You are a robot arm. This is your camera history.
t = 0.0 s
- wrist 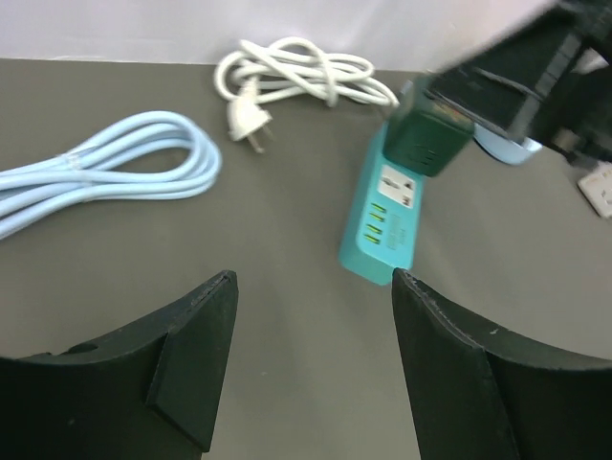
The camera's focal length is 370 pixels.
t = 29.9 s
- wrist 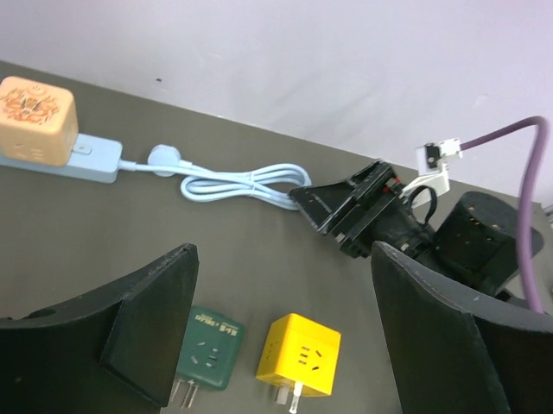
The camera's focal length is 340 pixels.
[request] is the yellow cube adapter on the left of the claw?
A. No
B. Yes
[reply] A.
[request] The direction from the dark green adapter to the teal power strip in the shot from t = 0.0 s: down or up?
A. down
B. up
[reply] A.
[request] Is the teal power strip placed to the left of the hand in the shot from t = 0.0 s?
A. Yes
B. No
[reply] B.
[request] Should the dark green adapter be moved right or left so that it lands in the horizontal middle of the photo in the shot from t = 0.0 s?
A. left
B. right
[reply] A.
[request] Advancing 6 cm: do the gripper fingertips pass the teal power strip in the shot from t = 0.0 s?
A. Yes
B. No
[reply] B.
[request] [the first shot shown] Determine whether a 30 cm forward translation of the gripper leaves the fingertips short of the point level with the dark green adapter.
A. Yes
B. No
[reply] B.
